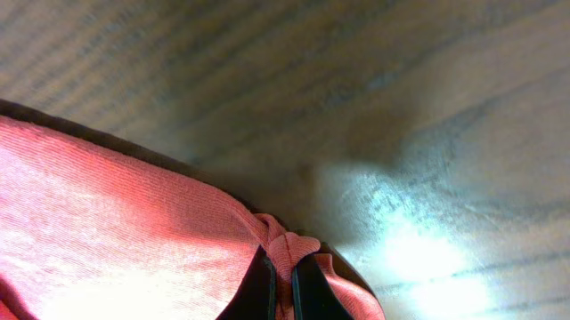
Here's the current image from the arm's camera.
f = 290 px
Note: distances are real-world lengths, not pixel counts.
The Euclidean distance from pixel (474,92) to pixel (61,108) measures 11.6 cm.
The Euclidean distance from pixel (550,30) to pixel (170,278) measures 13.6 cm.
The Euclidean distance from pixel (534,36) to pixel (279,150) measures 6.6 cm.
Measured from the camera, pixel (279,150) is 8.4 cm away.
